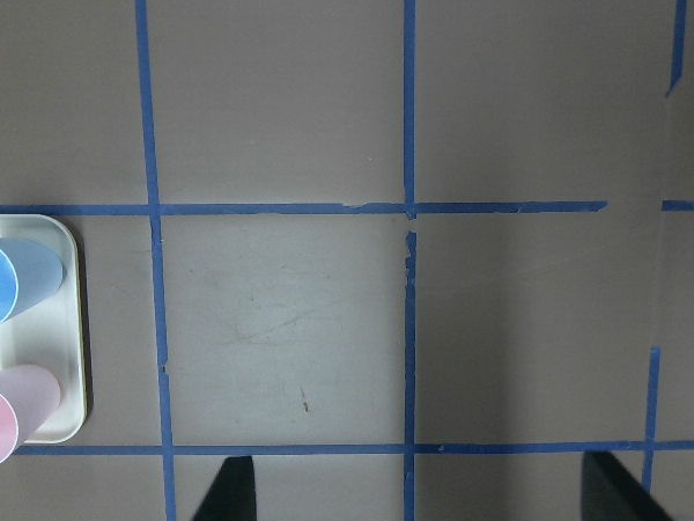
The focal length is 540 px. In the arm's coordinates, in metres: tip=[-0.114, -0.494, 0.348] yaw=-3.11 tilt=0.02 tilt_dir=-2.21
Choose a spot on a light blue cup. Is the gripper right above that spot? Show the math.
Light blue cup: pixel (31, 272)
Spot straight below the gripper: (384, 296)
Offset right in the image ≈ -0.295 m
Offset up in the image ≈ 0.036 m
Image right, in the arm's axes = (cos(yaw), sin(yaw)) = (cos(-3.11), sin(-3.11)) = (-1.000, -0.032)
Image up, in the arm's axes = (-sin(yaw), cos(yaw)) = (0.032, -1.000)
Move = offset right × image right + offset up × image up = -0.295 × (-1.000, -0.032) + 0.036 × (0.032, -1.000) = (0.296, -0.027) m
New position = tip + move = (-0.114, -0.494) + (0.296, -0.027) = (0.182, -0.521) m
Distance to move = √(0.296² + (-0.027)²) = 0.297 m
Lined up (within 0.02 m)? 0.297 ≥ 0.02, so no
